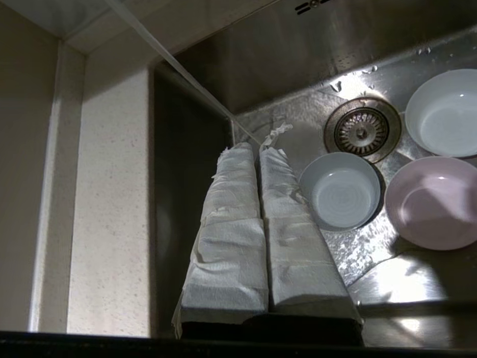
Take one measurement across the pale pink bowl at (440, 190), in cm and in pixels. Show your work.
Actual span ~ 11.9 cm
Opposite edges: (440, 156), (440, 250)
Apparent span = 250 - 156 = 94 px
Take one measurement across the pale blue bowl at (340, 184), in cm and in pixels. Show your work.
Actual span ~ 11.7 cm
Opposite edges: (326, 154), (361, 226)
Apparent span = sqrt((361 - 326)**2 + (226 - 154)**2) = 80 px
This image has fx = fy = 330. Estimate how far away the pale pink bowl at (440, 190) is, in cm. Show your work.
Depth = focal length * actual span / apparent span = 330 * 11.9 / 94 = 41.8 cm
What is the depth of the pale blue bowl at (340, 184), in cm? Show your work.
Depth = focal length * actual span / apparent span = 330 * 11.7 / 80 = 48.3 cm
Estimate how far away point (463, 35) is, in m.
0.470
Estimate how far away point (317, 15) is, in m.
0.441
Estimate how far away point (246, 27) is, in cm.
44.6
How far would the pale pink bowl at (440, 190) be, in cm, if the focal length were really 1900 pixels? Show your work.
Depth = focal length * actual span / apparent span = 1900 * 11.9 / 94 = 240.5 cm
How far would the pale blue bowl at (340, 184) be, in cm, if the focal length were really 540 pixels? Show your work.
Depth = focal length * actual span / apparent span = 540 * 11.7 / 80 = 79.0 cm
